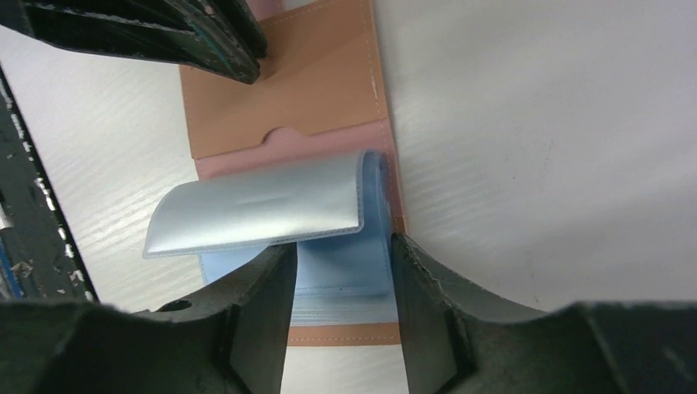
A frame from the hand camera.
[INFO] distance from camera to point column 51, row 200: 9.0 in
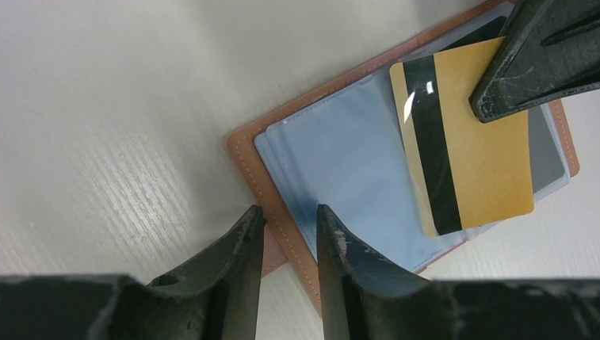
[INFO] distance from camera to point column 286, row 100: 6.0 in
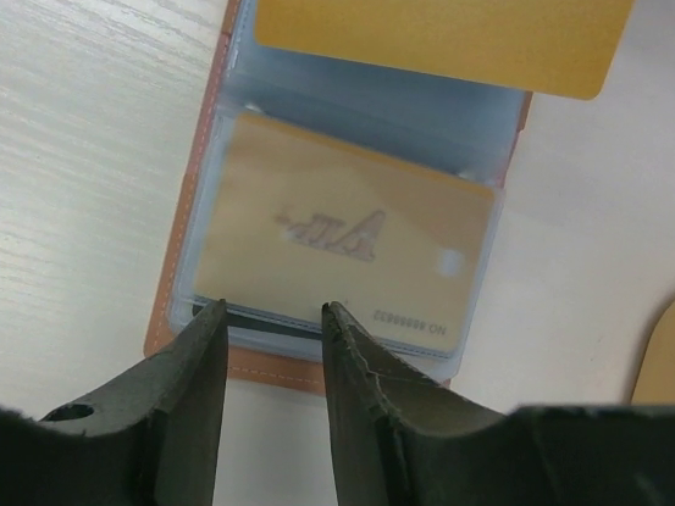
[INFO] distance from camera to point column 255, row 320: 6.0 in
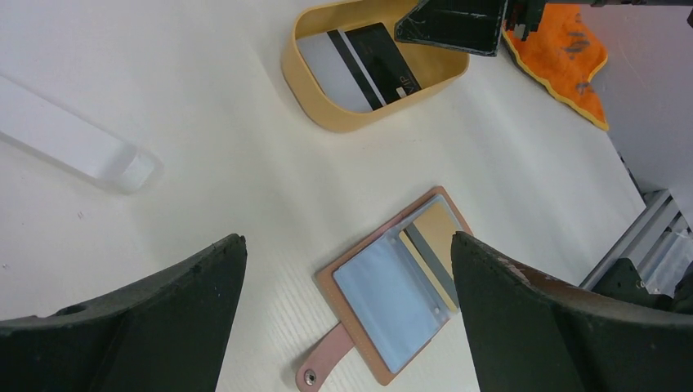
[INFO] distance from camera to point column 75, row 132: 8.4 in
